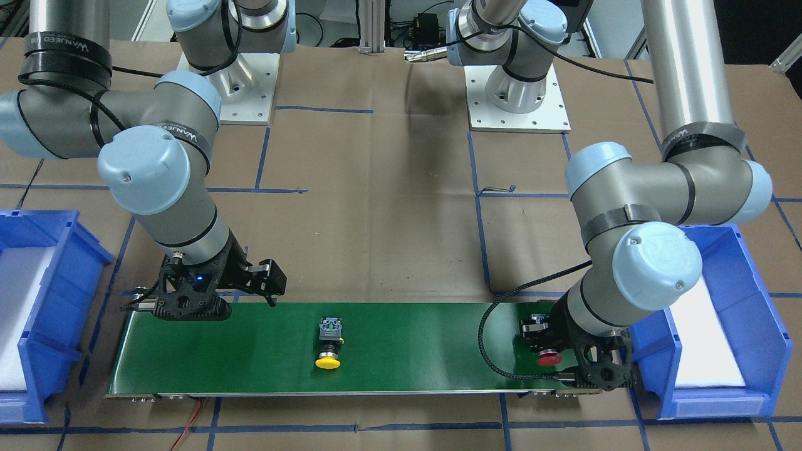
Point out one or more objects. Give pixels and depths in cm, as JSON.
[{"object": "aluminium frame post", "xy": [372, 13], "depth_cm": 108.8}, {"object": "red black wire pair", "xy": [200, 401], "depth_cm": 73.4}]
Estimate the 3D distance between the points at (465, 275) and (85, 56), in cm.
68.7
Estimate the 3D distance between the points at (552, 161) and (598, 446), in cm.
61.1
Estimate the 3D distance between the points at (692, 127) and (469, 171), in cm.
54.6
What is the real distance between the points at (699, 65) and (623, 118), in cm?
67.3
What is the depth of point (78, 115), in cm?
46.8
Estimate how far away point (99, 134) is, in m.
0.472
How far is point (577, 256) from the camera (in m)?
0.919
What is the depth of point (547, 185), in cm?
100.8
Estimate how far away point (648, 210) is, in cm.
46.0
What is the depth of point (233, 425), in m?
0.726
